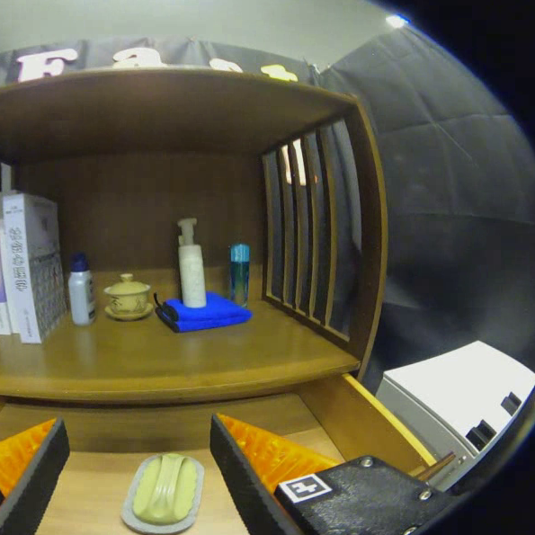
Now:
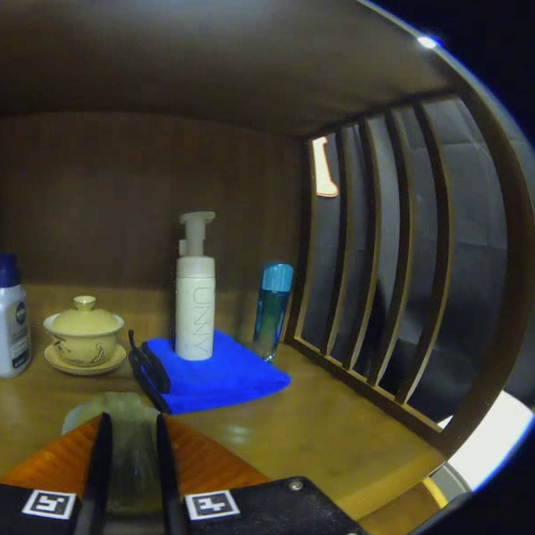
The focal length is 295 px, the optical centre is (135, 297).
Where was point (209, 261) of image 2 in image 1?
[198, 247]
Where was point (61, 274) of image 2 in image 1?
[107, 263]
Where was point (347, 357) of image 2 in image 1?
[293, 301]
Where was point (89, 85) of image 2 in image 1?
[110, 143]
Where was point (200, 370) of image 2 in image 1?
[196, 310]
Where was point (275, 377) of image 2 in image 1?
[241, 311]
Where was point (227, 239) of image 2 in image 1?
[212, 231]
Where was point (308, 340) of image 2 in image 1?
[274, 294]
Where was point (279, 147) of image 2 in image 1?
[242, 165]
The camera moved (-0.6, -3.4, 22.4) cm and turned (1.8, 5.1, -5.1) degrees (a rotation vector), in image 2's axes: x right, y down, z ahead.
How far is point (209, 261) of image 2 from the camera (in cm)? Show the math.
Match in image 1: (198, 247)
Lens distortion: too large to triangulate
Depth by eye: about 29.8 cm
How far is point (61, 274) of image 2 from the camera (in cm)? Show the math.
Match in image 1: (107, 263)
Lens distortion: too large to triangulate
Depth by eye: about 37.2 cm
